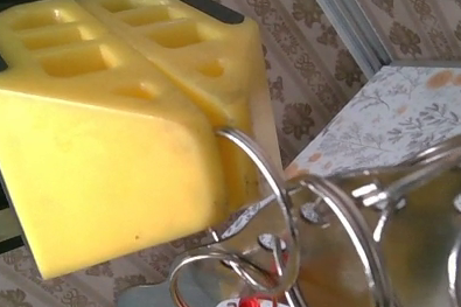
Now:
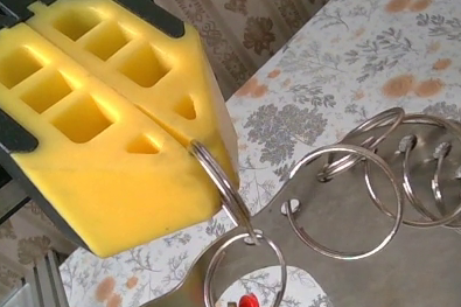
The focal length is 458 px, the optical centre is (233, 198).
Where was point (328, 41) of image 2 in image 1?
[369, 121]
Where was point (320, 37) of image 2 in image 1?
[360, 118]
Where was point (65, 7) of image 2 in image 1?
moved
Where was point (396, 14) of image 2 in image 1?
[438, 90]
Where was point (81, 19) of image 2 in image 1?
moved
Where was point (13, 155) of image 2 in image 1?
moved
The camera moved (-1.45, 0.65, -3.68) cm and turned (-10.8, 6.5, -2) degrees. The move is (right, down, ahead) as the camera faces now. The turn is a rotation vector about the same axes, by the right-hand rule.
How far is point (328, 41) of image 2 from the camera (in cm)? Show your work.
Match in image 1: (369, 121)
Lens distortion: small
Without the rotation = (369, 121) rotated by (10.8, -6.5, 2) degrees = (323, 36)
Disparity in x = 323 − 328 = -5 px, too small to triangulate
Depth by eye ≈ 72.3 cm
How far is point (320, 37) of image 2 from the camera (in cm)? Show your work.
Match in image 1: (360, 118)
Lens distortion: small
Without the rotation = (360, 118) rotated by (10.8, -6.5, 2) degrees = (315, 32)
Disparity in x = 315 − 320 = -5 px, too small to triangulate
Depth by eye ≈ 74.1 cm
